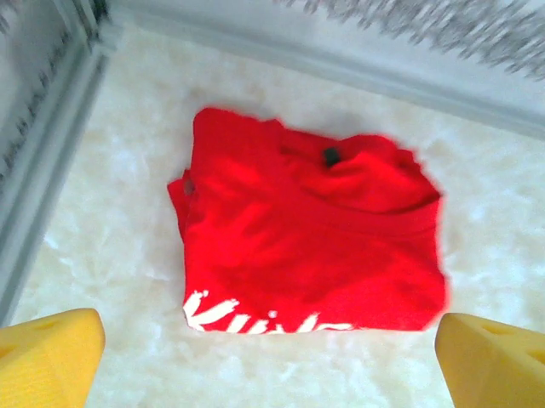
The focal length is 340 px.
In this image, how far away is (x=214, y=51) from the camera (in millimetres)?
359

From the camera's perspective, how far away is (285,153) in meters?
0.300

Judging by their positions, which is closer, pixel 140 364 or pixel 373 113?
pixel 140 364

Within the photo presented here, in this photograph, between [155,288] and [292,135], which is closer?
[155,288]

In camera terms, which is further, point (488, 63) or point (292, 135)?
point (488, 63)

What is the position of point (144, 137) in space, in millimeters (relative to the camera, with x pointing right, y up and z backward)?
(-118, 67, -321)

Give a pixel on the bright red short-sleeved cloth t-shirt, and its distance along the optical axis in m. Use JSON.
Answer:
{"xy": [311, 229], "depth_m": 0.274}

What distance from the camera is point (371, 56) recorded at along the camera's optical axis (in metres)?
0.385

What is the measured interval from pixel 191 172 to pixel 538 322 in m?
0.376

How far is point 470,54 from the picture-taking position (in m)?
0.363

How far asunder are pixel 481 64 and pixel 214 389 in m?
0.432

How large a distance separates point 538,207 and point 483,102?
0.458 feet

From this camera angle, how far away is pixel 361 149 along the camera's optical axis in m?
0.295

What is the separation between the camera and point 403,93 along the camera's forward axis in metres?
0.387

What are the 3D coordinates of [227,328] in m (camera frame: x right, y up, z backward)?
(-0.030, -0.094, -0.259)

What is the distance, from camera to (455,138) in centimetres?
38.3

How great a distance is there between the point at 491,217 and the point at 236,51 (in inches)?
13.10

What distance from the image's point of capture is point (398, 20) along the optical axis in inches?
13.41
